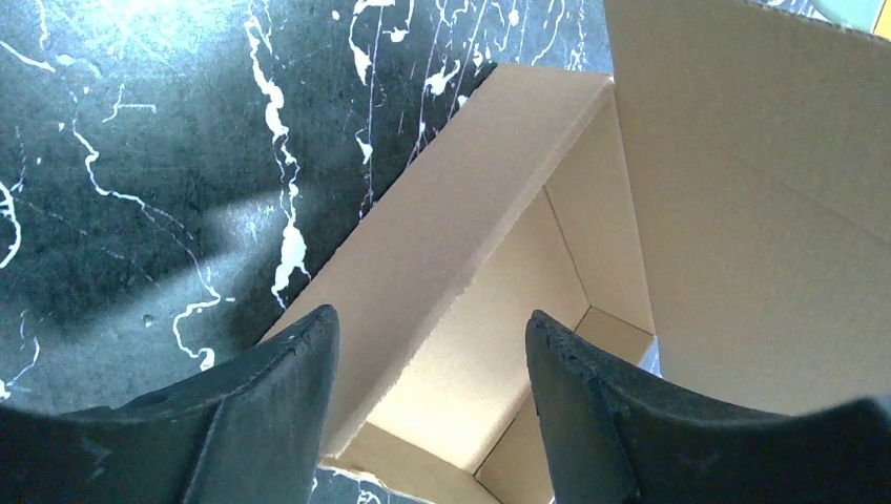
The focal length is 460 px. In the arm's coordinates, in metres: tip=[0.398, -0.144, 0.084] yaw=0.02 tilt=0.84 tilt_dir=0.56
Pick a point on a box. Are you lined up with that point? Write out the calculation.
Box: pixel (660, 200)
Spot straight below the gripper: (324, 245)
Error right in the picture ≈ 0.126 m
Error up in the picture ≈ 0.011 m
Picture right, in the arm's axes = (cos(yaw), sin(yaw)) = (cos(0.02), sin(0.02)) = (1.000, 0.020)
Picture up, in the arm's axes = (-sin(yaw), cos(yaw)) = (-0.020, 1.000)
Move = error right × picture right + error up × picture up = 0.126 × (1.000, 0.020) + 0.011 × (-0.020, 1.000) = (0.126, 0.014) m
Goal = tip + move = (0.398, -0.144) + (0.126, 0.014) = (0.524, -0.130) m
Length of the move = √(0.126² + 0.014²) = 0.127 m
Lined up (within 0.02 m)? 0.127 ≥ 0.02, so no
